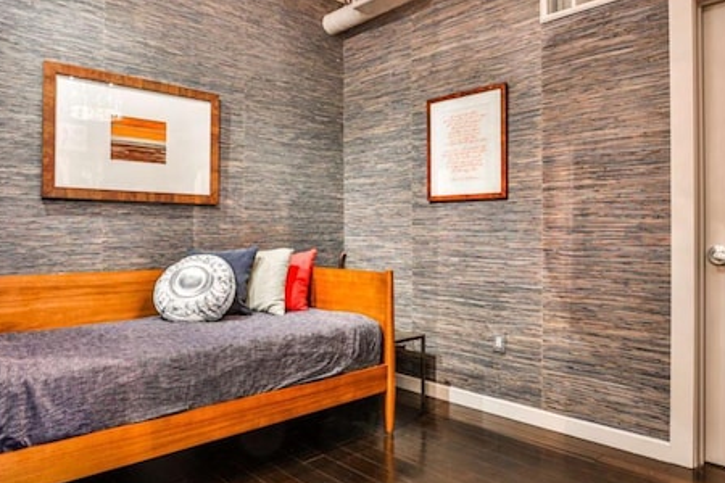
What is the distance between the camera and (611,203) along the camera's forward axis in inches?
102

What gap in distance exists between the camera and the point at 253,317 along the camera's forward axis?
2665 millimetres

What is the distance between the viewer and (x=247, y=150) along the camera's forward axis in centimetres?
329

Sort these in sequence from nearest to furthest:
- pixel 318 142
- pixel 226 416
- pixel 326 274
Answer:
pixel 226 416 → pixel 326 274 → pixel 318 142

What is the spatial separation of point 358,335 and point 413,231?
3.37 ft

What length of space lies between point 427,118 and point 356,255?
1104mm

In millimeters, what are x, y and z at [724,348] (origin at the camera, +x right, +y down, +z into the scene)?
(1587, 472, 2408)

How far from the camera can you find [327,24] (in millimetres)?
3702

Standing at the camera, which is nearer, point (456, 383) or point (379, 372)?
point (379, 372)

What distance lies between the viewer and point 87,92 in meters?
2.58

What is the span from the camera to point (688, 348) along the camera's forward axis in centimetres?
237

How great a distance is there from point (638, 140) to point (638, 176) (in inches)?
6.5

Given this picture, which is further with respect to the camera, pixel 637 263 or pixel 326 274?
pixel 326 274

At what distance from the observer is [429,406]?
3.14m

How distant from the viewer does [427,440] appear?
2.62 meters

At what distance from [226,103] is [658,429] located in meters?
2.88

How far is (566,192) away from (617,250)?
1.26ft

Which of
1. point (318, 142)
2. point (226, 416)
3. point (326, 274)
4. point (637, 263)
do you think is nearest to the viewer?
point (226, 416)

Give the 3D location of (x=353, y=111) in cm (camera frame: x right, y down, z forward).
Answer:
(-7, -96, 382)

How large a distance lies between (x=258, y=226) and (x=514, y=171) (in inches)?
63.3

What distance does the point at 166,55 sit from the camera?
114 inches

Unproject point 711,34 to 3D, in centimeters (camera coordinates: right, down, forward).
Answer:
(155, -93, 243)
